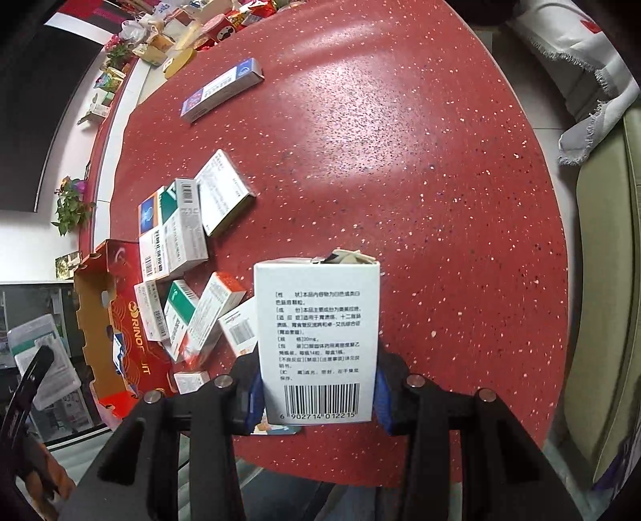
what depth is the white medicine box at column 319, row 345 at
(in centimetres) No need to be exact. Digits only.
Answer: 9
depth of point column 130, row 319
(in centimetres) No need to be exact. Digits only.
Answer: 27
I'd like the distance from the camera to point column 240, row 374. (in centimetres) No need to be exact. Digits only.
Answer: 8
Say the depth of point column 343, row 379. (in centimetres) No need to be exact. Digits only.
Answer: 9
